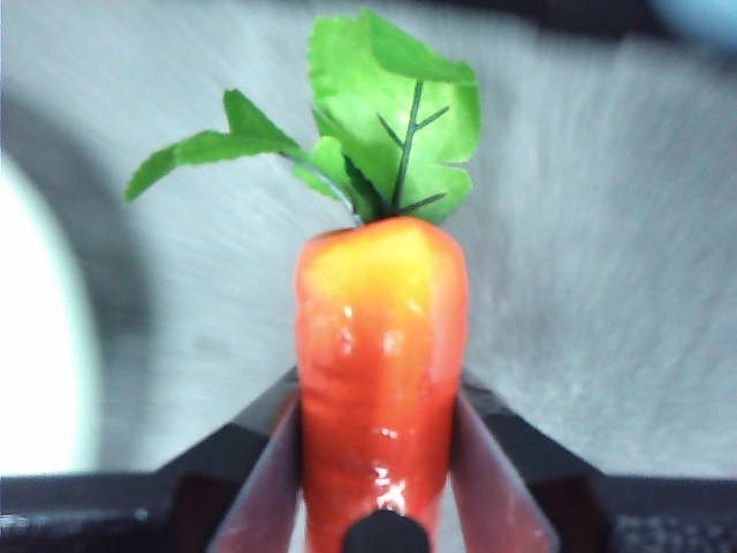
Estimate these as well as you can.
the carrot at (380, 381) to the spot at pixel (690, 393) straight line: 10 cm.
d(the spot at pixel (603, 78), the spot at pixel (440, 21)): 5 cm.
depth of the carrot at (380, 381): 10 cm.
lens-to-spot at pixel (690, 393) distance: 15 cm.
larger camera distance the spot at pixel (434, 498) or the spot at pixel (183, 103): The spot at pixel (183, 103).
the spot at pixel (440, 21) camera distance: 16 cm.
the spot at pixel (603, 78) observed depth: 16 cm.
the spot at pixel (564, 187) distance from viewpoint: 16 cm.
